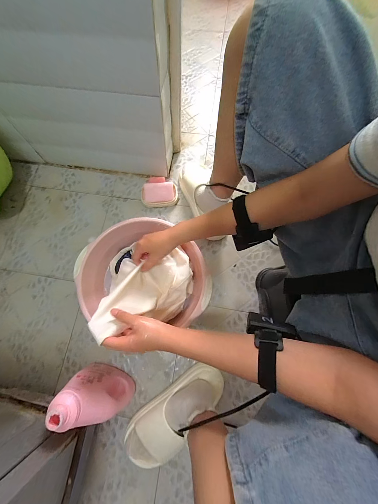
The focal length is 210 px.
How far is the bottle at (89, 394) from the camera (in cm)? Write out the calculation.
Edges: (51, 431), (123, 371)
True span ≈ 20.6 cm
Span in the image = √((123 - 51)² + (431 - 371)²) = 94 px
Depth = focal length · true span / span in the image = 210 · 20.6 / 94 = 46.0 cm
